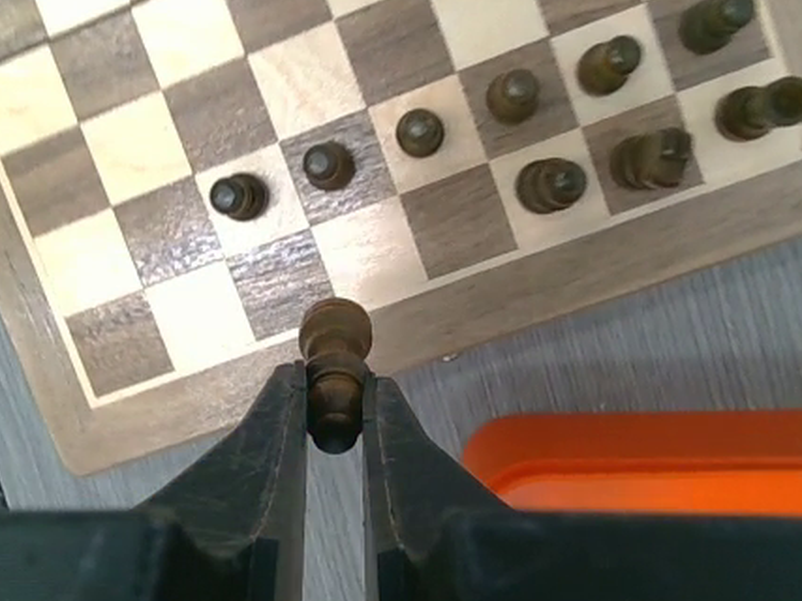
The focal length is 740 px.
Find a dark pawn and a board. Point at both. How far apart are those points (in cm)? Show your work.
Dark pawn: at (712, 21), depth ≈ 20.7 cm
Board: at (128, 27), depth ≈ 24.0 cm
Gap in the image plane ≈ 17.6 cm
Depth gap = 24.0 - 20.7 = 3.3 cm
Total distance = sqrt(gap in the image plane^2 + depth gap^2) = sqrt(17.6^2 + 3.3^2) = 17.9 cm
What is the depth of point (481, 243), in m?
0.238
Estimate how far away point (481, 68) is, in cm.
23.1
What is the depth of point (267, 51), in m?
0.236
